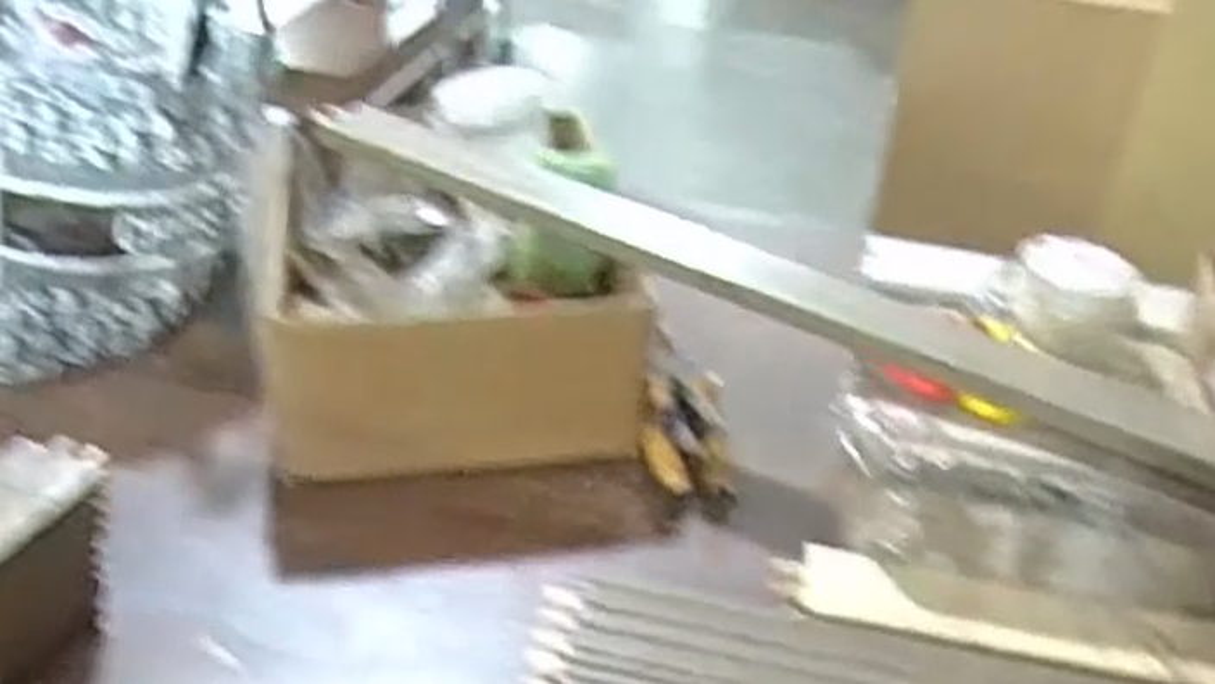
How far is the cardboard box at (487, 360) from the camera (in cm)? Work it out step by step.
Opposite edges: (252, 303), (652, 303)
Physical span ~ 29.0 cm
Apparent span = 652 - 252 = 400 px
Focal length ~ 1240 px
Distance from the camera = focal length * physical span / apparent span = 1240 * 29.0 / 400 = 89.9 cm
